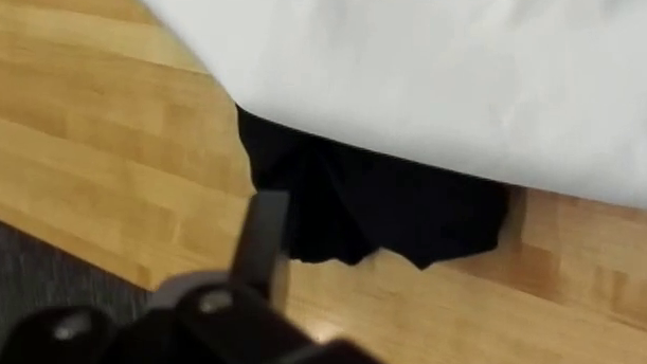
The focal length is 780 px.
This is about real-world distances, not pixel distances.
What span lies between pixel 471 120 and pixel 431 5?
5.6 cm

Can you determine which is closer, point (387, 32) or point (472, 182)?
point (387, 32)

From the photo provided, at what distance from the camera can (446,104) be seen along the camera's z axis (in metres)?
0.341

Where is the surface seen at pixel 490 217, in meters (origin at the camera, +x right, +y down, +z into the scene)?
(0.084, 0.018, 0.386)

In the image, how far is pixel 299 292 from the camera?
1.666 ft

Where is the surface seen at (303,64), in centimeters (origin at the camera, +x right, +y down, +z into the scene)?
(-0.9, -5.6, 36.4)

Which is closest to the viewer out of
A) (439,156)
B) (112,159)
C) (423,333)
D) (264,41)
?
(439,156)

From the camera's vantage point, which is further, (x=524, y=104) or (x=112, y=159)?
(x=112, y=159)

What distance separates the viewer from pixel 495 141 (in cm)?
33.3

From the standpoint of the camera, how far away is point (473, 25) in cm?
33.9

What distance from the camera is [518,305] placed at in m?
0.411

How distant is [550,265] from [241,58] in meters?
0.188

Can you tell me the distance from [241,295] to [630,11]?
262 millimetres

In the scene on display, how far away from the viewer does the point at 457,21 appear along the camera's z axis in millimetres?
342

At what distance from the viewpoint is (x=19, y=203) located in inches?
27.38

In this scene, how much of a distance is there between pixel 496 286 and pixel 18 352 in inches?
13.52

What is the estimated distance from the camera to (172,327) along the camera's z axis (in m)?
0.111

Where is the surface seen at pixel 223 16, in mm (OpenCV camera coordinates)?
(-49, -82, 385)

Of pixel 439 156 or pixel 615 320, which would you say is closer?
pixel 439 156

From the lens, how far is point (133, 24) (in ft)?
1.852

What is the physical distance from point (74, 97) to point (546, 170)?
419mm

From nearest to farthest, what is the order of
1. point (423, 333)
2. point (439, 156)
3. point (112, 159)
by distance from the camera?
point (439, 156)
point (423, 333)
point (112, 159)

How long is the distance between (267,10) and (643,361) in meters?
0.249
